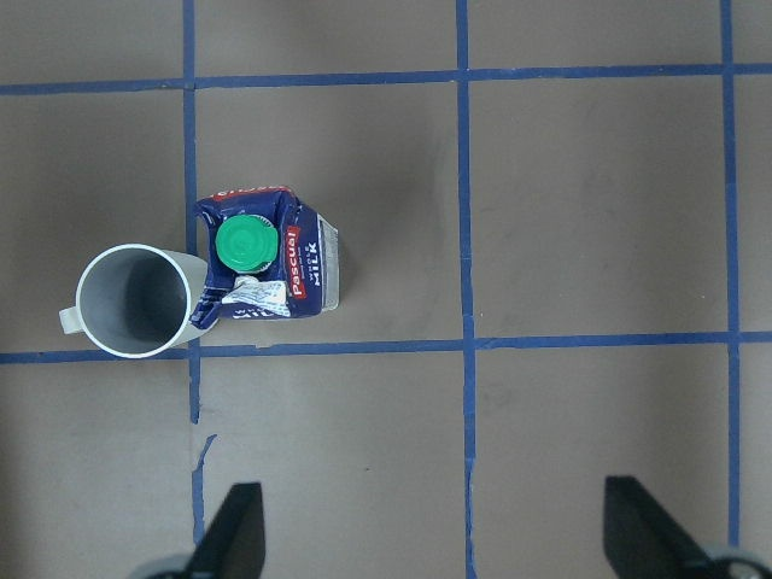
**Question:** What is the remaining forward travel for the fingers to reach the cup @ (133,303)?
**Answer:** 0.325 metres

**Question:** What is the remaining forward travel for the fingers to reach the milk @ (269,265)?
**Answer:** 0.159 metres

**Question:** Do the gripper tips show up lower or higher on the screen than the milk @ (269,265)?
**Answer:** Lower

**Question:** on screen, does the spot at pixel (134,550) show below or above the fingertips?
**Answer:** Below

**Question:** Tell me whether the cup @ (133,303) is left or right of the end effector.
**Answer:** Left

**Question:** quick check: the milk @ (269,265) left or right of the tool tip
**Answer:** Left

